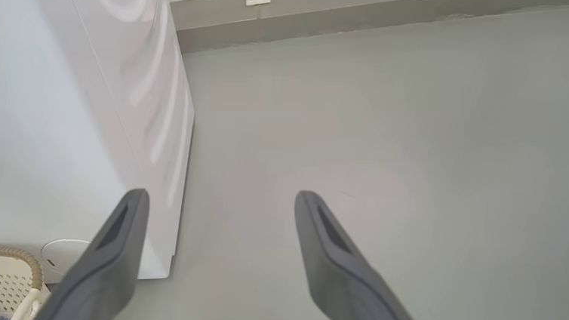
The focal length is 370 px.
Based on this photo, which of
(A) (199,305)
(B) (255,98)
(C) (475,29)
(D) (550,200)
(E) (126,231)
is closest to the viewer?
(E) (126,231)

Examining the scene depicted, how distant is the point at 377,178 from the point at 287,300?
259 millimetres

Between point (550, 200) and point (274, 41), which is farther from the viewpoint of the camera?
point (274, 41)

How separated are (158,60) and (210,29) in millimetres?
507

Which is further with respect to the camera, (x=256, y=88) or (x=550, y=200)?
(x=256, y=88)

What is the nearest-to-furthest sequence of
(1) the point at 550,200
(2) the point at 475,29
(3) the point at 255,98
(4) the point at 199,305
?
(4) the point at 199,305
(1) the point at 550,200
(3) the point at 255,98
(2) the point at 475,29

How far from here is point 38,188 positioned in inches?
13.72

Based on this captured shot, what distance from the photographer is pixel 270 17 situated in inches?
38.55

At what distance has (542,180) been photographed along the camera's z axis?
0.626 m

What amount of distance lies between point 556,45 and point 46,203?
103.1cm

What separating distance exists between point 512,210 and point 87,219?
1.882ft

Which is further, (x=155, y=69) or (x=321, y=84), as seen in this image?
(x=321, y=84)

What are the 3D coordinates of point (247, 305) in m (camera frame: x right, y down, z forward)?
(-0.048, 0.188, 0.487)

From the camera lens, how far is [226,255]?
1.779 ft

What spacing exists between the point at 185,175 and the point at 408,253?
1.173ft

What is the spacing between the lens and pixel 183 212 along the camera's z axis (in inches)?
23.66

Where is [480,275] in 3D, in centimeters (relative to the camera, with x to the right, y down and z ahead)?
(23.8, 14.2, 51.7)

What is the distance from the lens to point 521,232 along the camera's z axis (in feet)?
1.843

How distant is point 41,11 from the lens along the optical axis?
0.232m

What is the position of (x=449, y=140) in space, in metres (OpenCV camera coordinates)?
(0.279, -0.034, 0.702)

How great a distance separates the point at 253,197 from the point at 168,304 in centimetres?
21.6

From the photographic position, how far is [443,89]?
0.814 meters

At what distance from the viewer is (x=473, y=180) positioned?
633 mm
